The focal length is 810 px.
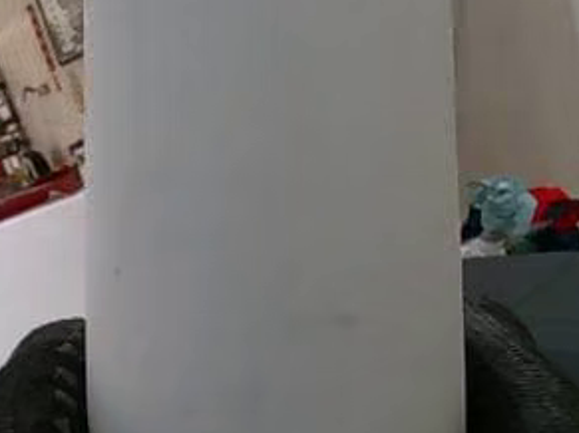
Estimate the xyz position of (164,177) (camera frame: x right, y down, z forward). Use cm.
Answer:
(-1.0, -0.3, 6.5)

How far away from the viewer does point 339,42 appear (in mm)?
66

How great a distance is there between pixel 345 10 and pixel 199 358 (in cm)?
3.0

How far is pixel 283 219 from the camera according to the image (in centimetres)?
6.4

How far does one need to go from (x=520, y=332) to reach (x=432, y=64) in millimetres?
28

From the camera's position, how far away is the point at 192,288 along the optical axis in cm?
6.4

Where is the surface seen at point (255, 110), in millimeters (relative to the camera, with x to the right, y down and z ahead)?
(-3, -8, 64)

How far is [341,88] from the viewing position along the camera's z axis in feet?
0.215

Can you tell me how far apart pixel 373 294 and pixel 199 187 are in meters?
0.016

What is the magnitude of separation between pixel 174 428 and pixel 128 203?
0.062 feet

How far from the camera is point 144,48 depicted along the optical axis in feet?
0.218

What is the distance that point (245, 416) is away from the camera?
0.207 ft

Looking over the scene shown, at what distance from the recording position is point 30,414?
0.065m

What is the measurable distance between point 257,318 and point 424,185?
18 mm

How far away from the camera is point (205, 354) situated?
6.4cm

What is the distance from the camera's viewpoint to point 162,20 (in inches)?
2.60

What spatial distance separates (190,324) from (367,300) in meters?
0.014

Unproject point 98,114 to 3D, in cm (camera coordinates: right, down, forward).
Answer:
(-1.7, -0.9, 7.0)
